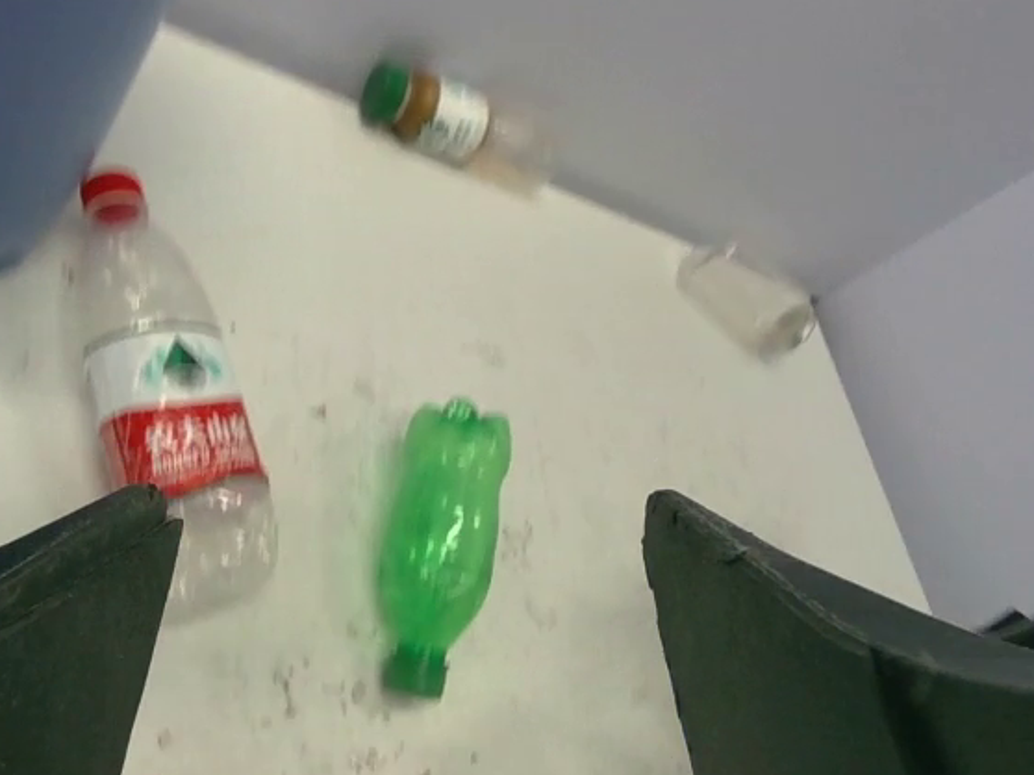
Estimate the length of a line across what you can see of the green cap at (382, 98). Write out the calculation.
Real size: about 4.6 cm
Edges: (373, 123), (395, 64)
Apparent size = sqrt((395 - 373)^2 + (123 - 64)^2) = 63 px
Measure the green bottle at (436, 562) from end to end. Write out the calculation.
Real size: about 15.9 cm
Edges: (409, 694), (470, 402)
Apparent size = sqrt((470 - 409)^2 + (694 - 402)^2) = 298 px
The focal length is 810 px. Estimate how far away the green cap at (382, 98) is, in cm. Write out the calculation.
Distance from the camera = focal length * real size / apparent size = 810 * 4.6 / 63 = 59.1 cm
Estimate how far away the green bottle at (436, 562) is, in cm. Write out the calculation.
Distance from the camera = focal length * real size / apparent size = 810 * 15.9 / 298 = 43.2 cm
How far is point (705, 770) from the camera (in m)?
0.12
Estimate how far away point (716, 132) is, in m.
0.71
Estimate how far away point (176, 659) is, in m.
0.37
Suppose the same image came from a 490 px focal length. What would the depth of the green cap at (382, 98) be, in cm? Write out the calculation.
Distance from the camera = focal length * real size / apparent size = 490 * 4.6 / 63 = 35.8 cm
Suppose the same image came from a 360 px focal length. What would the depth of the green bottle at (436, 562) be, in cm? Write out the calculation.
Distance from the camera = focal length * real size / apparent size = 360 * 15.9 / 298 = 19.2 cm
